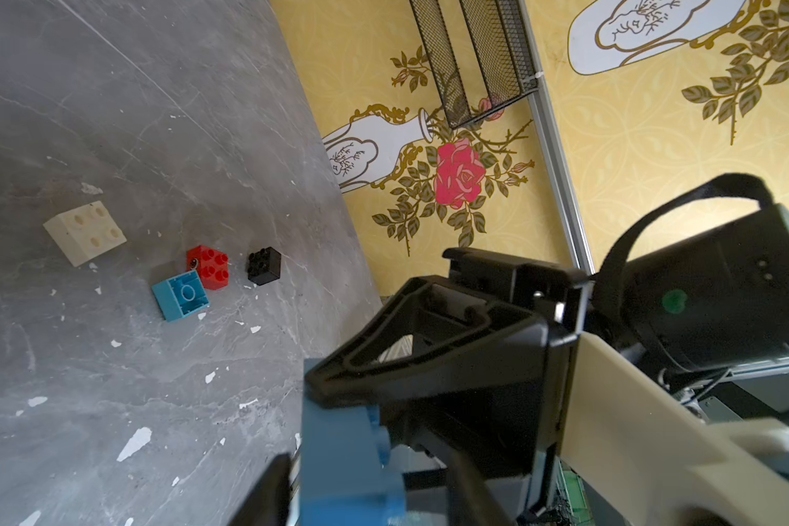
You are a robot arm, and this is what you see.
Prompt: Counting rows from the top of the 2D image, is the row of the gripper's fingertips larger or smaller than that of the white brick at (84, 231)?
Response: Larger

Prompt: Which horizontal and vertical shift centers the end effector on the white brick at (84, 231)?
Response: Left: 19.1 centimetres, then up: 0.5 centimetres

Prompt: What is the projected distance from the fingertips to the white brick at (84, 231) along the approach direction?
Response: Around 16.4 centimetres

